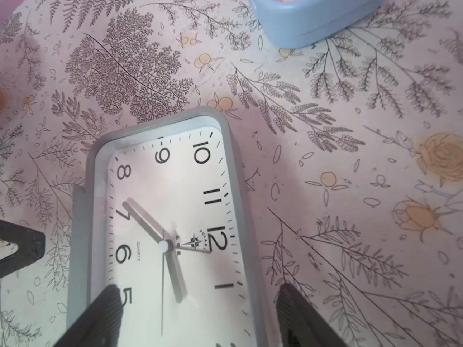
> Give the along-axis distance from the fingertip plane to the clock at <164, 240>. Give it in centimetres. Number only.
4.8
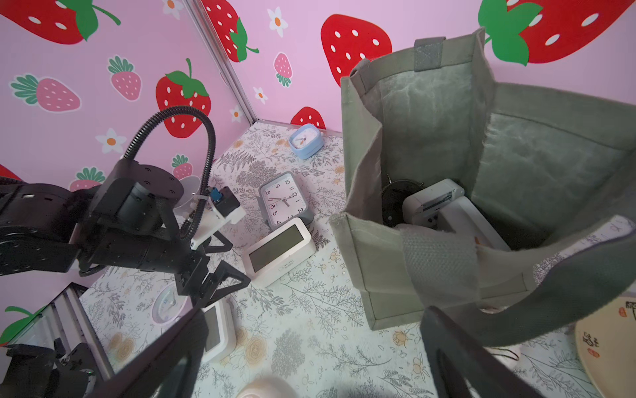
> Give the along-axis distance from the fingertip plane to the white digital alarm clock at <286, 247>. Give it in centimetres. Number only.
28.4
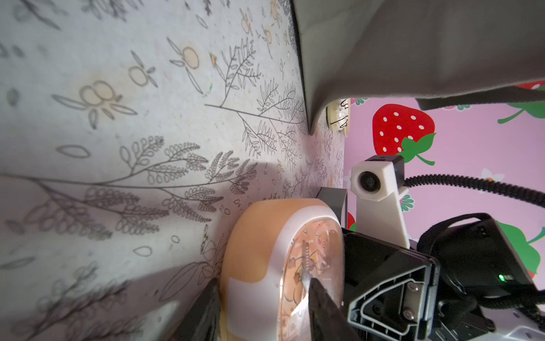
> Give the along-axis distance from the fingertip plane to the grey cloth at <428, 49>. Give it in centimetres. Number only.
13.6
